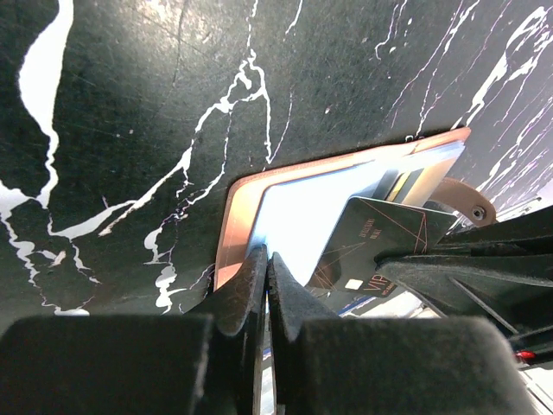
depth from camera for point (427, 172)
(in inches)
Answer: 7.3 inches
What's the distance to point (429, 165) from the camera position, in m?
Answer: 0.181 meters
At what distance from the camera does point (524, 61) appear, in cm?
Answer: 17.9 centimeters
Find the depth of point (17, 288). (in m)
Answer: 0.095 meters
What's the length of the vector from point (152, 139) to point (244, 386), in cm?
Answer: 6.1 centimeters
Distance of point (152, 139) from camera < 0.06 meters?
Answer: No
